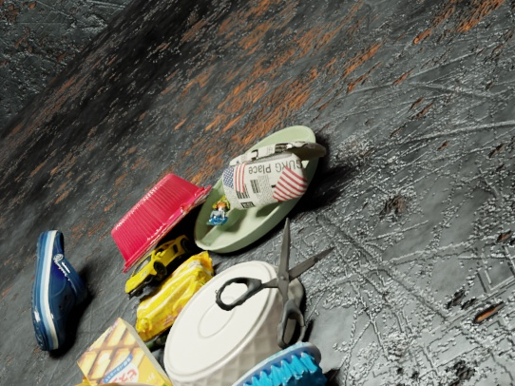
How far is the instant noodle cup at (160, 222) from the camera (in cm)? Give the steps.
Edges: (122, 271), (209, 189)
Physical size: about 18.5 cm
Apparent size = sqrt((209 - 122)^2 + (271 - 189)^2) = 120 px
Focal length: about 870 px
Distance = focal length * physical size / apparent size = 870 * 18.5 / 120 = 134.1 cm
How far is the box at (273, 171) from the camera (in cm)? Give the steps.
Edges: (221, 178), (326, 153)
Physical size: about 14.4 cm
Apparent size = sqrt((326 - 221)^2 + (178 - 153)^2) = 108 px
Distance = focal length * physical size / apparent size = 870 * 14.4 / 108 = 116.0 cm
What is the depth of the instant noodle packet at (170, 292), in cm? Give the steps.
Edges: (137, 331), (212, 261)
Physical size: about 14.3 cm
Apparent size = sqrt((212 - 137)^2 + (331 - 261)^2) = 103 px
Distance = focal length * physical size / apparent size = 870 * 14.3 / 103 = 120.8 cm
